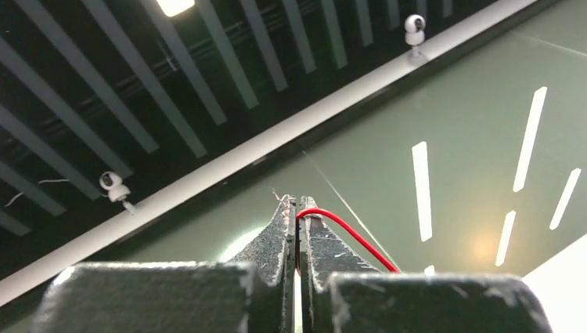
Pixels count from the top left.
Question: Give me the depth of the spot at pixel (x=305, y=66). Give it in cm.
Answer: 149.2

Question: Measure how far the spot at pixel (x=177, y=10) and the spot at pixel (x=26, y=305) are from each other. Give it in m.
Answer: 1.257

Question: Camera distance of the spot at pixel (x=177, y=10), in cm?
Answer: 115.4

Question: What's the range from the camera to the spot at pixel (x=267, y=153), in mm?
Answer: 1418

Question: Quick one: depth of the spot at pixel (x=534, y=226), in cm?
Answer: 94.8

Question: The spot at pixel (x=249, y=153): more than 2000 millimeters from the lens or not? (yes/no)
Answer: no

